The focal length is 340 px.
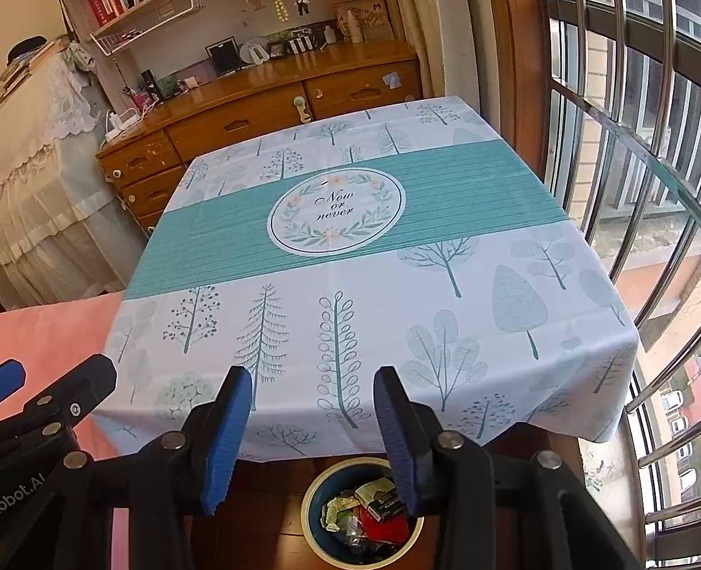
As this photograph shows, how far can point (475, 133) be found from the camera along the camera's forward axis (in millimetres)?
590

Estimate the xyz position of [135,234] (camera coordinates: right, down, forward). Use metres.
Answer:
(-0.969, -0.230, 1.347)

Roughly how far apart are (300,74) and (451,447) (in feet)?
3.454

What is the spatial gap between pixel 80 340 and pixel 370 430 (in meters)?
0.707

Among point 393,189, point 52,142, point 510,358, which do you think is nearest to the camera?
point 510,358

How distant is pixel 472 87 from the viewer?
0.791 metres

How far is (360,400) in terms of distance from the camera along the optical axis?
1.044 ft

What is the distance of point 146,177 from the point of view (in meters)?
1.106

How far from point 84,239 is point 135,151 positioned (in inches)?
20.34

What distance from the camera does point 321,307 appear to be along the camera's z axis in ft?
1.308

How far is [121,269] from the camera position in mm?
1315

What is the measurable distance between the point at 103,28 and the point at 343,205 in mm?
1318

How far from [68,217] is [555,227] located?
1.626 m

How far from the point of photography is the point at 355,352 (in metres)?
0.351

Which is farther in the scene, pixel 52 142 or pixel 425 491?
pixel 52 142

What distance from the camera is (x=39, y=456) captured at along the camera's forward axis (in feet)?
0.212

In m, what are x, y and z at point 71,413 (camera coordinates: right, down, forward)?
(-0.100, 0.048, 0.090)

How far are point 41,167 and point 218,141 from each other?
0.853 m

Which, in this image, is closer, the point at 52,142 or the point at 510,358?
the point at 510,358

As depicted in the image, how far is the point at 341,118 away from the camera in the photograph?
742 millimetres

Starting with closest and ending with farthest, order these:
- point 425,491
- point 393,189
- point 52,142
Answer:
point 425,491, point 393,189, point 52,142

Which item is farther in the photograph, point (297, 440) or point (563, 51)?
point (563, 51)

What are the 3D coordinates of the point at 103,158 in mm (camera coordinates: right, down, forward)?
(-934, -493, 1019)
